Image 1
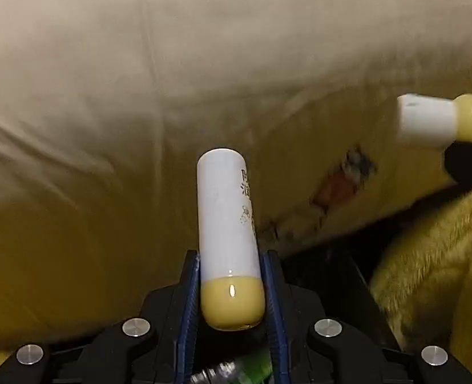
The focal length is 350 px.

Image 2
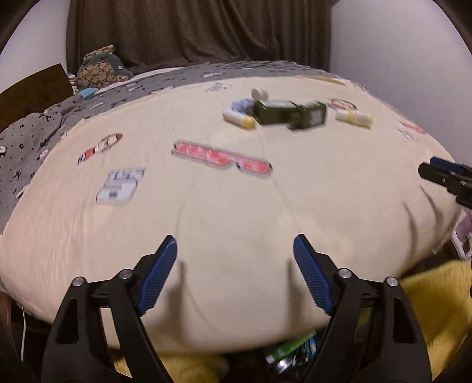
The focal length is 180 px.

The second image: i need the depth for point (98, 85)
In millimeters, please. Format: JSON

{"answer_mm": 1024}

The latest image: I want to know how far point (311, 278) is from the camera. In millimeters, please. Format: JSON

{"answer_mm": 80}

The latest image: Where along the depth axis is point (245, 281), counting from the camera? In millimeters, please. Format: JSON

{"answer_mm": 127}

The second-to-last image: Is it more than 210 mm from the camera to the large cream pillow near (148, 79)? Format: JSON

{"answer": false}

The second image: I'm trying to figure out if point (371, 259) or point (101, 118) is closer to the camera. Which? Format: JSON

{"answer": "point (371, 259)"}

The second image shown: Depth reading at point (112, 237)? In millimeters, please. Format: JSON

{"answer_mm": 149}

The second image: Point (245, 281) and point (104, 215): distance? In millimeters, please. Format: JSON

{"answer_mm": 168}

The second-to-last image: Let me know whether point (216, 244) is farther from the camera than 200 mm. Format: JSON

{"answer": false}

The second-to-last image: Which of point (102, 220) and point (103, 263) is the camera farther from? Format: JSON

{"answer": "point (103, 263)"}

